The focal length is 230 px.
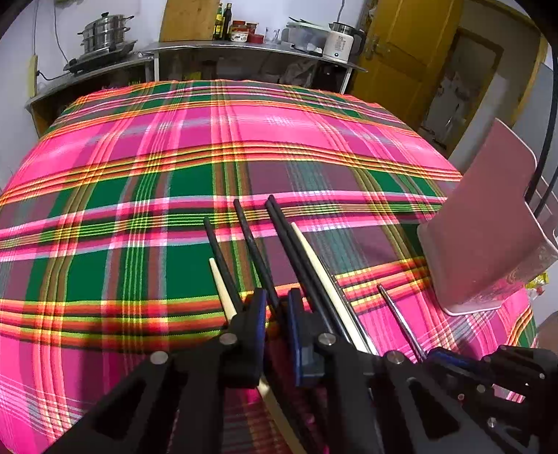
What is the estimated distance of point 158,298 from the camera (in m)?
0.110

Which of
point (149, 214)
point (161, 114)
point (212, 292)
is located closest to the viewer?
point (212, 292)

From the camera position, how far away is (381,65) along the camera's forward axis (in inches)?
42.03

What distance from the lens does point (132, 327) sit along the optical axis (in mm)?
96

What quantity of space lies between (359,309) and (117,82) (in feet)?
4.061

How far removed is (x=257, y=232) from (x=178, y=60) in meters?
1.323

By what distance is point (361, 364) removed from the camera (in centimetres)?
6.2

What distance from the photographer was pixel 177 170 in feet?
0.566

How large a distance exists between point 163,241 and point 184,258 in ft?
0.065

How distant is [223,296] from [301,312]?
0.048m

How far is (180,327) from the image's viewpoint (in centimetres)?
10.4

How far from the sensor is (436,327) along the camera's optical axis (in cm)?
13.0

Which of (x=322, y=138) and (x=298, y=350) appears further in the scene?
(x=322, y=138)

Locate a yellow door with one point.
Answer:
(398, 41)

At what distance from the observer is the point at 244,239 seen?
14.8 centimetres

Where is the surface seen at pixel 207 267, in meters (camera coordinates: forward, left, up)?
(0.129, 0.043, -0.024)

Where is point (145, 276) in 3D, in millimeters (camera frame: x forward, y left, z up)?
(115, 80, -29)

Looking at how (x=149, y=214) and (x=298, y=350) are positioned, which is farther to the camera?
(x=149, y=214)
